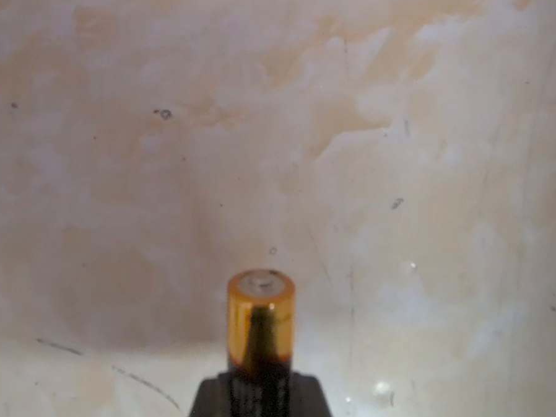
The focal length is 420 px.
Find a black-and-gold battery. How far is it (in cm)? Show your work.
Pixel: (259, 288)
Edges: (230, 391), (288, 391)
Size in the image = 288 - 230 = 58 px
True size ~ 1.2 cm
Depth = focal length * true size / size in the image = 420 * 1.2 / 58 = 8.7 cm
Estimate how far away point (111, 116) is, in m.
0.129
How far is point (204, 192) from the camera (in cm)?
12.9
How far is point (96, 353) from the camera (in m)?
0.127
